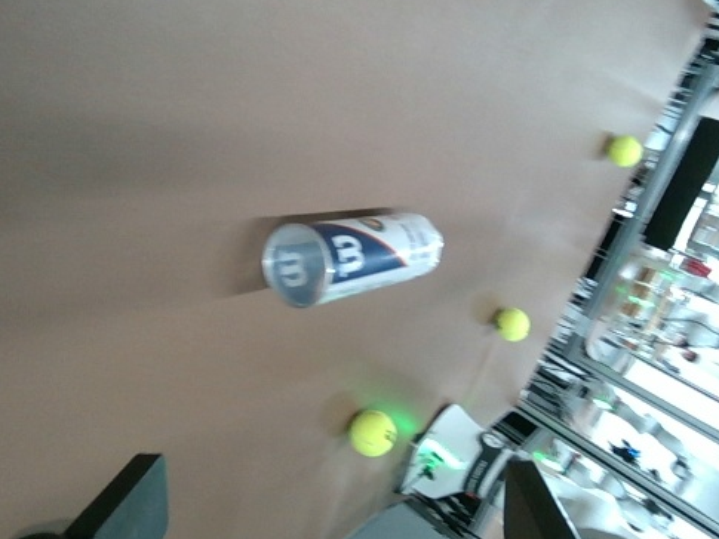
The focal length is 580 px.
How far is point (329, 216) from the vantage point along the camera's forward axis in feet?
1.904

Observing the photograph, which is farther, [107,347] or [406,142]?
[406,142]

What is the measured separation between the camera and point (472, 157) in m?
0.759

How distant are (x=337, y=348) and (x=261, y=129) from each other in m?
0.340

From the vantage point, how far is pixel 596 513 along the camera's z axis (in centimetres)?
106.1

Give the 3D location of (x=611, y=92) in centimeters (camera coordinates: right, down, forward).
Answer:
(48.7, -34.2, 109.6)

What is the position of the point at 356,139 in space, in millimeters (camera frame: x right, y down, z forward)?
(-3, -124, 553)

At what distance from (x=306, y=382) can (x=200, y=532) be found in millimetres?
208

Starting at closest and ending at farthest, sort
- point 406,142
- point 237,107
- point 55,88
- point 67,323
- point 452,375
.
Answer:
point 55,88
point 67,323
point 237,107
point 406,142
point 452,375

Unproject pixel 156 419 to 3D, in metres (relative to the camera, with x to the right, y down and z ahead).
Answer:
(-0.182, 0.135, 0.516)

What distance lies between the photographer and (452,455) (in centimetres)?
113.7

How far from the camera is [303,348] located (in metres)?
0.654

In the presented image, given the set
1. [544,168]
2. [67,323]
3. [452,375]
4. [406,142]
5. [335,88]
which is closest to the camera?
[67,323]

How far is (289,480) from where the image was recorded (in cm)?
78.7

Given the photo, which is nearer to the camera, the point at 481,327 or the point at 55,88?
the point at 55,88

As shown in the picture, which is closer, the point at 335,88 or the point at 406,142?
the point at 335,88

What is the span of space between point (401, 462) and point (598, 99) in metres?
0.794

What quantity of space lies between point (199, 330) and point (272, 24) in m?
0.260

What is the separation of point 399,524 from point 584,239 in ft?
2.772

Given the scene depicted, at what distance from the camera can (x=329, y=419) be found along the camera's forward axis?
2.607 feet

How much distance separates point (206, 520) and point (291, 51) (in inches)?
20.64

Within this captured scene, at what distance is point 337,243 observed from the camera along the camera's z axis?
0.508 meters

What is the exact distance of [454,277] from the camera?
90.4 centimetres
